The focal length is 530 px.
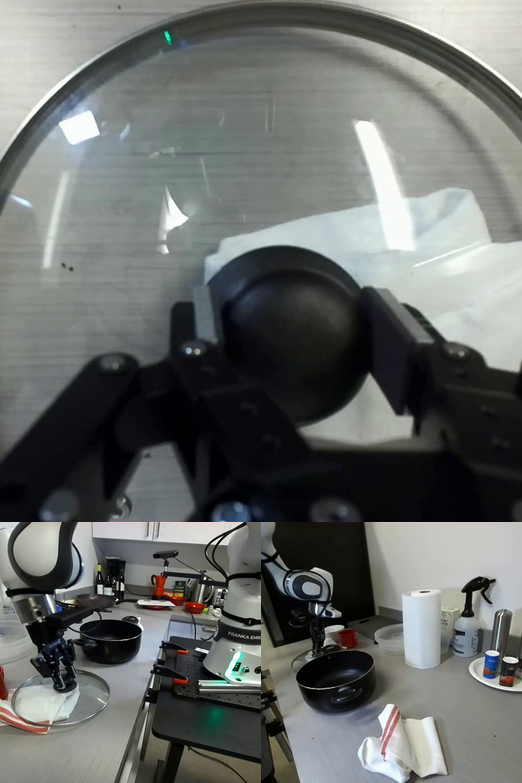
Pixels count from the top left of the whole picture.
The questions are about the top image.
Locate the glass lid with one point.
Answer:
[131,174]

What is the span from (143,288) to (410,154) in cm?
12.3

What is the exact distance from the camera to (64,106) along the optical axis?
0.207 meters

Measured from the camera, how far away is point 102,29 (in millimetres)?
211

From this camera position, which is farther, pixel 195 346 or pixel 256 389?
pixel 195 346

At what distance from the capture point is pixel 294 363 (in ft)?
0.517

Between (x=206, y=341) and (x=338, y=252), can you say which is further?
(x=338, y=252)

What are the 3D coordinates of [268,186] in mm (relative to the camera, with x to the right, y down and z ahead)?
(2, -31, 221)

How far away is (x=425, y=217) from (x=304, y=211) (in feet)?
0.158

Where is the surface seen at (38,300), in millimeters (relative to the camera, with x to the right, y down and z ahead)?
(-91, 16, 208)

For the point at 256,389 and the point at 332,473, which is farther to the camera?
the point at 256,389

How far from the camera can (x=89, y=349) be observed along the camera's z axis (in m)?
0.211

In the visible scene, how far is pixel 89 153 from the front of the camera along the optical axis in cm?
21.0

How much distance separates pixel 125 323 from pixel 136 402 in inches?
4.17

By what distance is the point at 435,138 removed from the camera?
23.1 cm

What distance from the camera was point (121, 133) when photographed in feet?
0.694

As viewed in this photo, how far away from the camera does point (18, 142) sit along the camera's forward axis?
20.3 centimetres

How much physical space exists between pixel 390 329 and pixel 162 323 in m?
0.101
